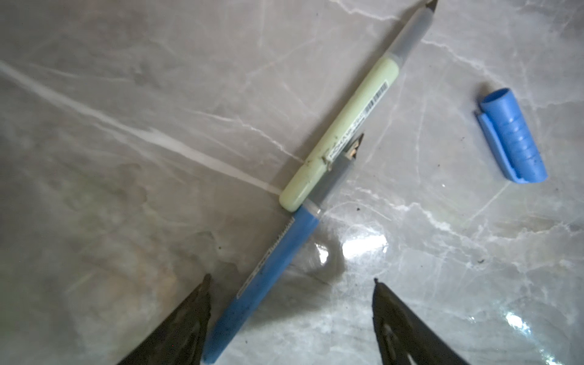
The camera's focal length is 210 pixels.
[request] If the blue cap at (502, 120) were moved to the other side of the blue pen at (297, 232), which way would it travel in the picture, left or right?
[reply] left
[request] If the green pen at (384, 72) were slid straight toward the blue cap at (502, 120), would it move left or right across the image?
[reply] right
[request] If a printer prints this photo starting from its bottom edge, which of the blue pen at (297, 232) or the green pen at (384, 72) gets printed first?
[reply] the blue pen
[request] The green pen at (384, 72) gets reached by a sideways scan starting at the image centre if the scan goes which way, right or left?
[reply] right
